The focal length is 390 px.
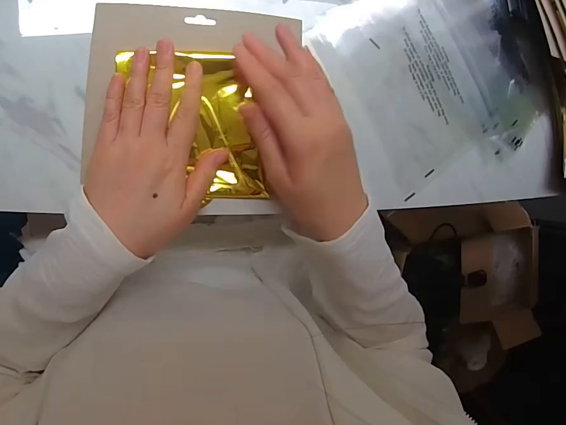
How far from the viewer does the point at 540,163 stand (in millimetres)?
481

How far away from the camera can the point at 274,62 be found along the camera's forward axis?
0.938ft

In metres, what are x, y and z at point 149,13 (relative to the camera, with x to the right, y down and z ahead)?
(-0.113, -0.176, 0.301)

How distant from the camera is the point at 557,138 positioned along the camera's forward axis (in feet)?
1.638

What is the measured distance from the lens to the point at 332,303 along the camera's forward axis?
1.296ft

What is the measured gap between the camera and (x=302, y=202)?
0.974ft

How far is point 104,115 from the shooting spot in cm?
29.3

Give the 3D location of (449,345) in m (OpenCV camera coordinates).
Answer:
(0.449, 0.350, 0.923)

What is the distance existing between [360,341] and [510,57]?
0.404 m

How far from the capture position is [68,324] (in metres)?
0.292

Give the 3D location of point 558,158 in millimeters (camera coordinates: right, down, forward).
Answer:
(449, -63, 509)

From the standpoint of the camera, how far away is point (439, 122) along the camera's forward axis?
1.336ft

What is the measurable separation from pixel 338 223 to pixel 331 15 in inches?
7.98

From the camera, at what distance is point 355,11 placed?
1.179 ft

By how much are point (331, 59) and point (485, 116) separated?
219 mm
